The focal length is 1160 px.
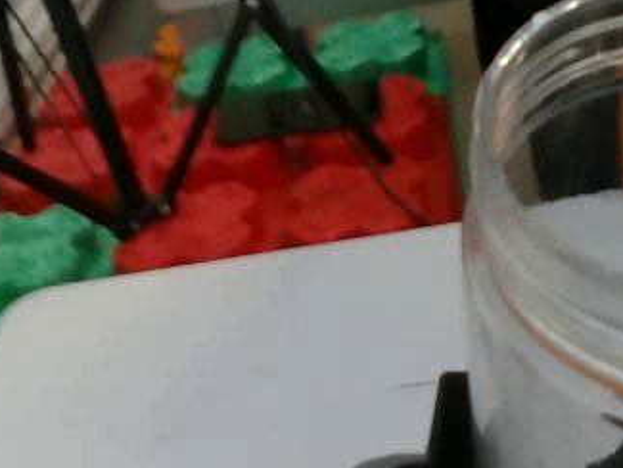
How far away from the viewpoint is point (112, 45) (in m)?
1.648

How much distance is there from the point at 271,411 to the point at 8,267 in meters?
0.391

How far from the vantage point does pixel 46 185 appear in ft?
2.972

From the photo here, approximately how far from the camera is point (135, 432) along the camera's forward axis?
2.366 ft

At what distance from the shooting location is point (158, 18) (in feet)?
5.939

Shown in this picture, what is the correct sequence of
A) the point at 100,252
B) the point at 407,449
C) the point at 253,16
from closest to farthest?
the point at 407,449 < the point at 253,16 < the point at 100,252

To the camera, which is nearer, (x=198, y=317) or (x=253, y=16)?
(x=198, y=317)

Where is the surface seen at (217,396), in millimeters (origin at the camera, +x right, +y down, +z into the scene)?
(-58, 101, 730)

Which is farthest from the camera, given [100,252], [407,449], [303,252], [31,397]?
[100,252]

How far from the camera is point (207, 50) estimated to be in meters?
1.301

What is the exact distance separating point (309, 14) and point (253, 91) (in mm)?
168

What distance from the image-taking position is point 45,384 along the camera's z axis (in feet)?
2.560

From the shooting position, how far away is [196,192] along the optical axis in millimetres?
1070

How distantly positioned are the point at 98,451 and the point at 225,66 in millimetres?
362

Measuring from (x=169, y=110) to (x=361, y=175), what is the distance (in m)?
0.340

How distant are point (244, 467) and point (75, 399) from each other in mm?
143

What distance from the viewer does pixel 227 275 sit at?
0.838 metres

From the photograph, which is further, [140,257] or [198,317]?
[140,257]

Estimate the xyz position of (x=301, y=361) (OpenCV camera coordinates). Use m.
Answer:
(-0.006, 0.081, 0.739)

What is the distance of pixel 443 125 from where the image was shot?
1.104 m

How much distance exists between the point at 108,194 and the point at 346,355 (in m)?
0.426

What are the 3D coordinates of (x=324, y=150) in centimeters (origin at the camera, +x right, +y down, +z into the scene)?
(1.2, -7.7, 106.9)

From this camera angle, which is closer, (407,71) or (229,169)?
(229,169)
